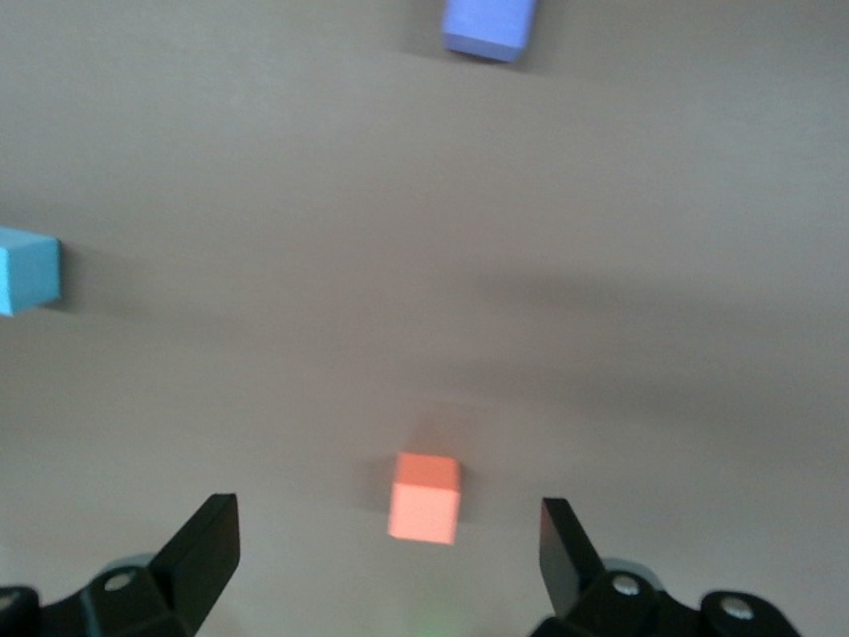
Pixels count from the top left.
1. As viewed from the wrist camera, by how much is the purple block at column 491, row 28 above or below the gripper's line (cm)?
24.9 centimetres up
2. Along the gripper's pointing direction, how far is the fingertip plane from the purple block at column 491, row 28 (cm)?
About 24.3 centimetres
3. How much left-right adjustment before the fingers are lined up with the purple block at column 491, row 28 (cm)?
6.0 centimetres right
